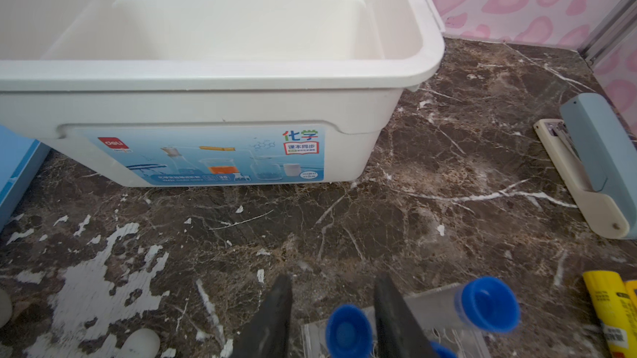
Query: Turn this picture through a full turn: is the bin at x=175, y=48 then on the left or right of it? Format: JSON
Result: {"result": "left"}
Query: With 12 o'clock as straight ahead, which is closer to the direction of the stapler at x=599, y=163 for a viewer in front of the camera looking back at it: 3 o'clock or 9 o'clock? Format: JSON
Result: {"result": "9 o'clock"}
